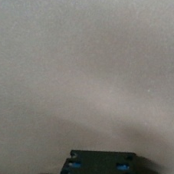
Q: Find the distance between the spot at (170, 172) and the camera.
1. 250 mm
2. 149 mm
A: 2
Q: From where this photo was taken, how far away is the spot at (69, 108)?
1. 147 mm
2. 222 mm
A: 1
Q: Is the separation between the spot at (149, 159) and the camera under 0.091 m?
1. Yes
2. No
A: 2
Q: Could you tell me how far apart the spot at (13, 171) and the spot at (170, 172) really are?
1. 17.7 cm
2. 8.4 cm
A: 2
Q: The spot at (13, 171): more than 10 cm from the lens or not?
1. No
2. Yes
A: 2
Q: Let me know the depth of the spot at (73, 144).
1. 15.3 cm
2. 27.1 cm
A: 1
